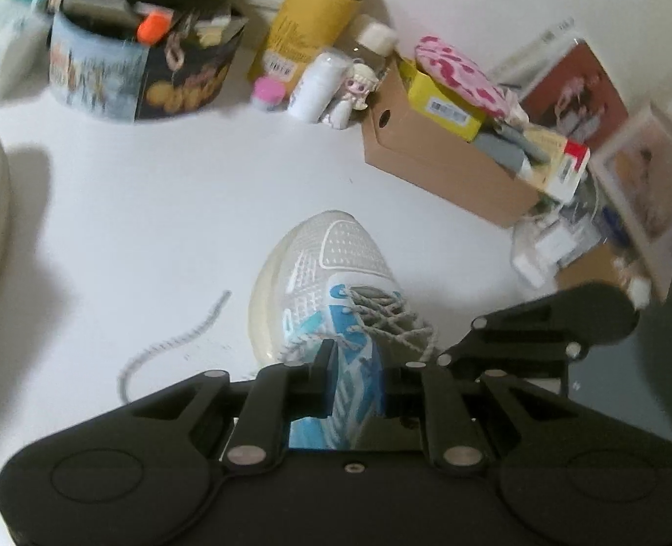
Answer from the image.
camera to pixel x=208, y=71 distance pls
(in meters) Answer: 0.31 meters
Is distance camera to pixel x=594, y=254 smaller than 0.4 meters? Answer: no
